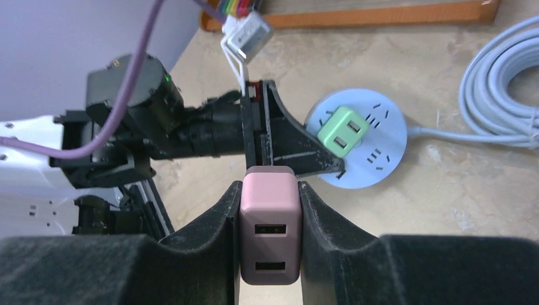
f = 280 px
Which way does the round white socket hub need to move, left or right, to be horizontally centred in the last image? left
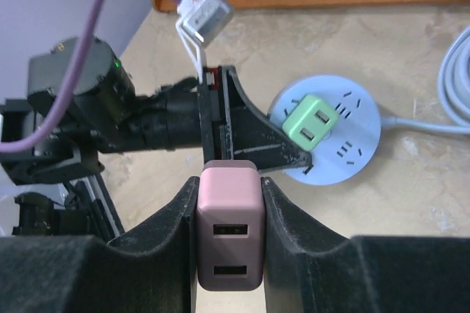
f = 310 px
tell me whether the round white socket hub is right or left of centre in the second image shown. right
